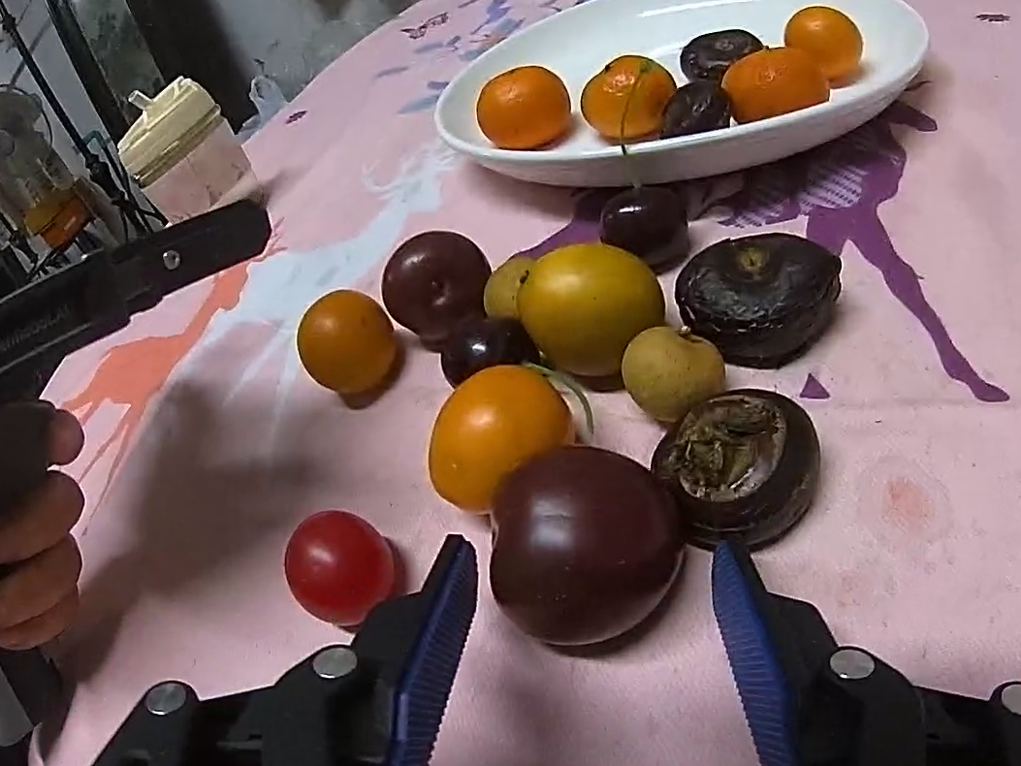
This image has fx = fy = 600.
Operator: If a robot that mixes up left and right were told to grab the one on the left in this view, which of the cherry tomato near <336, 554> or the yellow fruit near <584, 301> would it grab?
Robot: the yellow fruit
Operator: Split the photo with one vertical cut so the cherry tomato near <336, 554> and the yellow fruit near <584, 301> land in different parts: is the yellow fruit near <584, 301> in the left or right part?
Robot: right
